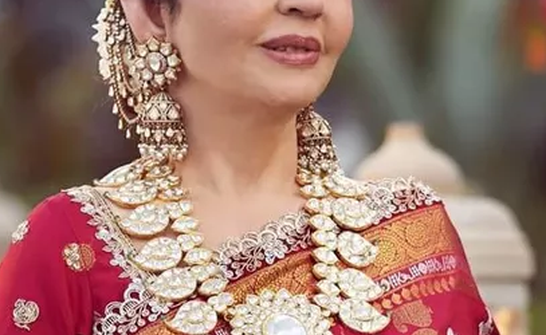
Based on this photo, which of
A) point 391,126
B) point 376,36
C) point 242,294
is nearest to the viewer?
point 242,294

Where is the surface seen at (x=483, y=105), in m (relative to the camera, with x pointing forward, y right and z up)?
(13.79, 1.37, 0.40)

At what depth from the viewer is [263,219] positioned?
3593 millimetres

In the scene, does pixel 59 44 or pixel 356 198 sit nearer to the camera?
pixel 356 198

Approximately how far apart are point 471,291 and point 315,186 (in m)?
0.32

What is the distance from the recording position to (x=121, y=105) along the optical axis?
12.1ft

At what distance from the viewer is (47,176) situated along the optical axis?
1651 cm

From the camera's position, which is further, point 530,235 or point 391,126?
point 530,235

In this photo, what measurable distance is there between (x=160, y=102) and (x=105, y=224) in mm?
238

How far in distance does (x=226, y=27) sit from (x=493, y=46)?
409 inches

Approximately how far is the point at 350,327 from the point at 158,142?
0.47 m

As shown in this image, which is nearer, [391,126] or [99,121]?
[391,126]

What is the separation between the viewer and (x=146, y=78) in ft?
11.9

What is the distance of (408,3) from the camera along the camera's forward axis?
14.6m

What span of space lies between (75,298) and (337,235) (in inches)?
18.5

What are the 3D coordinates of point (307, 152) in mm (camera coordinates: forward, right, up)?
(3741, 61, 27)

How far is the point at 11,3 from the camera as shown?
18.3 metres

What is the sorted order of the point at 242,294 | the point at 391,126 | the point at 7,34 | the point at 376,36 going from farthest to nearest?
the point at 7,34 > the point at 376,36 > the point at 391,126 > the point at 242,294

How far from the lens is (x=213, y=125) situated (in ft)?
11.8

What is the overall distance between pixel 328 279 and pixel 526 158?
1093cm

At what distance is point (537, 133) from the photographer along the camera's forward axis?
14.2 metres

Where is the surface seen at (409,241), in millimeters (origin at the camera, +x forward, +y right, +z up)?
(3658, 235, -128)

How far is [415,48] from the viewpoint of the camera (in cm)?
1432
